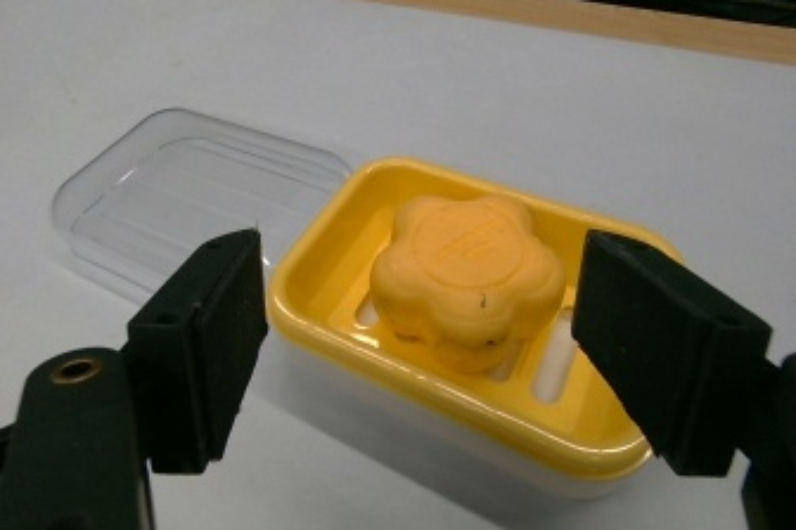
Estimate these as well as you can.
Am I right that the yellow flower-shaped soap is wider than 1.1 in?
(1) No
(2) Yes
(2) Yes

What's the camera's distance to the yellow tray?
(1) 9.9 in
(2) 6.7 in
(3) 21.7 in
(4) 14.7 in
(2) 6.7 in

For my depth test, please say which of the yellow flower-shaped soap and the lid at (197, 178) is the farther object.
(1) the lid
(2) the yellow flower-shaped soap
(1) the lid

